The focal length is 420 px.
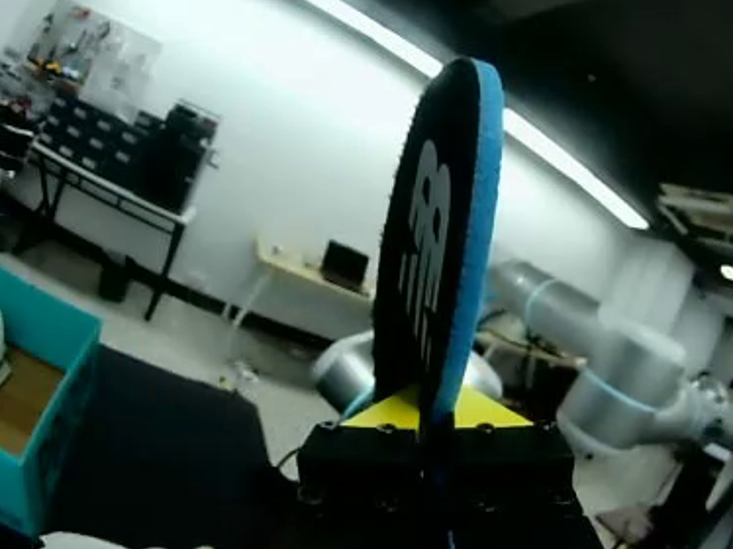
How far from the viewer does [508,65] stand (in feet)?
9.661

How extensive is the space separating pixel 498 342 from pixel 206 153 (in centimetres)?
268.9

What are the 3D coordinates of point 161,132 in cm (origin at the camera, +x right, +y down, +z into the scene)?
(-137.0, -86.0, 235.3)

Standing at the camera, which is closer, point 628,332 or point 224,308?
point 628,332

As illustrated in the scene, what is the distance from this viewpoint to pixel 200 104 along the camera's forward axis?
2681 millimetres

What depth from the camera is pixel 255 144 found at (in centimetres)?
288.5

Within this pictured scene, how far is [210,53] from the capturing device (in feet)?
8.508

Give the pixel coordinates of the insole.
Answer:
[439,246]

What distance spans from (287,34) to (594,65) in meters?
2.563

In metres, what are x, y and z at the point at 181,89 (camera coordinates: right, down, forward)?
(-1.412, -1.279, 2.602)

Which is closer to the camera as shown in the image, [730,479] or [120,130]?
[730,479]

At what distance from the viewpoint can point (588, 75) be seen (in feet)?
9.784

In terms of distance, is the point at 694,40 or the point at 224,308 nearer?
the point at 694,40

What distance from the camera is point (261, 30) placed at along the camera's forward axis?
2.656 m

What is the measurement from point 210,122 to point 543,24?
265.0 cm

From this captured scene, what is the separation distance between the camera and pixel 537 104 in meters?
3.118

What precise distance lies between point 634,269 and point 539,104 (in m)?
2.490

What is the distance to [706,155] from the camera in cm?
289.1
